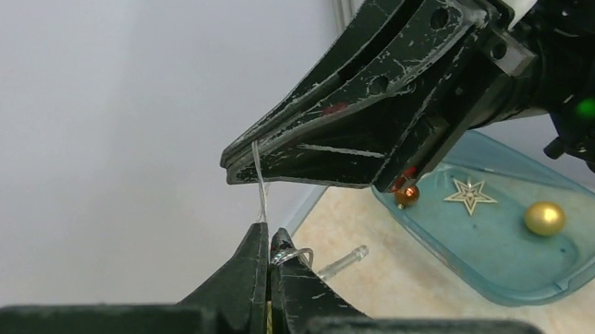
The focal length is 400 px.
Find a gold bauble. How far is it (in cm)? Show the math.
Pixel: (545, 216)
Opposite edges: (545, 201), (545, 235)
Apparent size = 235 - 201 = 34 px
Actual size ≈ 5.7 cm
Distance = focal length · actual size / apparent size = 400 · 5.7 / 34 = 67.1 cm
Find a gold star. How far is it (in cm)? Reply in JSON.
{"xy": [469, 195], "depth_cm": 77.4}
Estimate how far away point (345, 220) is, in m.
0.82
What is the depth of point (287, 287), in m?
0.09
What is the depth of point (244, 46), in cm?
63.9
